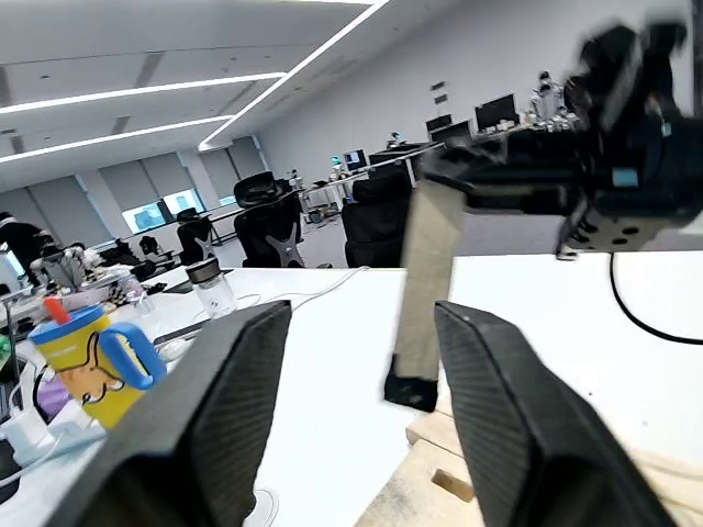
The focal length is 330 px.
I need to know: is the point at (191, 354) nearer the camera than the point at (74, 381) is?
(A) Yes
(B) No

A

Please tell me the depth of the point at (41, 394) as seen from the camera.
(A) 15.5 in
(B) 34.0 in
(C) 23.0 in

C

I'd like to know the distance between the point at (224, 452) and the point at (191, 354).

0.8 in

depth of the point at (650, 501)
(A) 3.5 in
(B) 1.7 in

B

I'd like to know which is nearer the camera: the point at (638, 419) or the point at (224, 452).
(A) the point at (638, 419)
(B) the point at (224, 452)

B

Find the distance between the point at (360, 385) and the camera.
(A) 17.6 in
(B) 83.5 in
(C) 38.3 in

A

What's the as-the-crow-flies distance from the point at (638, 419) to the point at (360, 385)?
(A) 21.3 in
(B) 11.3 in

B

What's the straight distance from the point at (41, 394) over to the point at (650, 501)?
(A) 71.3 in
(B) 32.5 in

B

